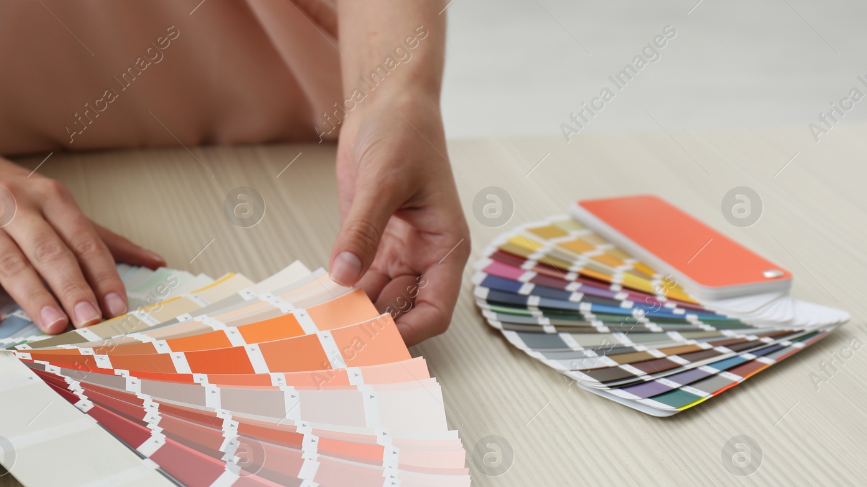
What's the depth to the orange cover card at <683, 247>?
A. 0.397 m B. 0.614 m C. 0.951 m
B
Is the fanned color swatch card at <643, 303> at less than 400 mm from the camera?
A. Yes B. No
B
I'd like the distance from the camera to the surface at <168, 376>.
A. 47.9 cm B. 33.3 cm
A
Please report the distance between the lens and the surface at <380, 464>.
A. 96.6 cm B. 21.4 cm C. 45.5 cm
C
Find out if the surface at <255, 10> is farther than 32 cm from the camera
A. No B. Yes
B
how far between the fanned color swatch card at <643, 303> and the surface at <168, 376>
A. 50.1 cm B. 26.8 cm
B
